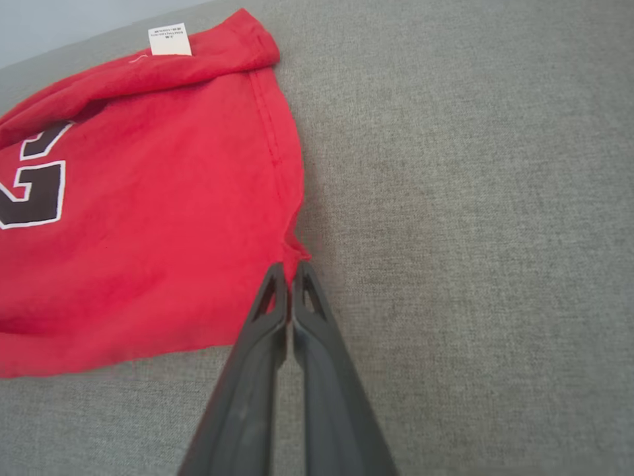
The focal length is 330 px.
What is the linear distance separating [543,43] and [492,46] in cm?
2.7

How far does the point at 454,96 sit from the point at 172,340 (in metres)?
0.192

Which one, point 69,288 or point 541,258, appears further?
point 69,288

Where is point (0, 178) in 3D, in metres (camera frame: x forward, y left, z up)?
(0.186, 0.192, 0.037)

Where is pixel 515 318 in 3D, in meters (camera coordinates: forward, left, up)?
(0.128, -0.078, -0.032)

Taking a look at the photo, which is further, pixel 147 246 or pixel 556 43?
pixel 556 43

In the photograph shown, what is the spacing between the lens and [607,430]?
0.107 m

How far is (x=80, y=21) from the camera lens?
49.4 cm

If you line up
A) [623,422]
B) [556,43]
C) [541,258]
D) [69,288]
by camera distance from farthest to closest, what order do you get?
[556,43] → [69,288] → [541,258] → [623,422]

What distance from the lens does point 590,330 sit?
0.396 ft

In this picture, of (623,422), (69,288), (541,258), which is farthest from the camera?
(69,288)

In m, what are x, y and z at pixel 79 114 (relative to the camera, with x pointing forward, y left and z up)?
(0.207, 0.154, 0.081)

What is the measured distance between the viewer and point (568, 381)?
0.115 m

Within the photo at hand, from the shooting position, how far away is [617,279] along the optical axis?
126 mm

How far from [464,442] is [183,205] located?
0.165 metres

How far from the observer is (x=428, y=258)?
0.471 ft

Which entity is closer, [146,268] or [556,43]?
[146,268]

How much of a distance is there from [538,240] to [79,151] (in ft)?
0.822

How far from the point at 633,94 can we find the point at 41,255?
0.317m

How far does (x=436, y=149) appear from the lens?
6.60 inches

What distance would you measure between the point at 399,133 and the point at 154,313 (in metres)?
0.153

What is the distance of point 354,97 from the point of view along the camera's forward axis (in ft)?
0.639

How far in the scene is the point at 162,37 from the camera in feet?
0.701
